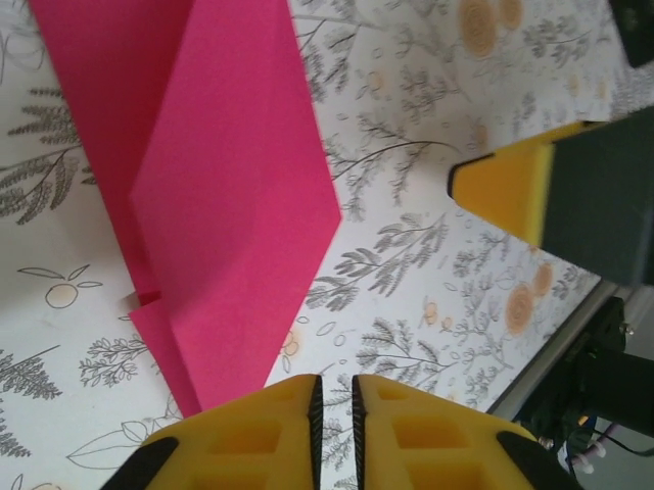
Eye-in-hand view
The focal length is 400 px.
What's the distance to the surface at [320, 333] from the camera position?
About 191 mm.
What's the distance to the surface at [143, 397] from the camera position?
About 144 mm.
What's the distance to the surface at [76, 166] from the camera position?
About 125 mm.
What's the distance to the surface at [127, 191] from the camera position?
About 134 mm.
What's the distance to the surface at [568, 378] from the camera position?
About 353 mm.
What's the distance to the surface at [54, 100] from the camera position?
About 120 mm.
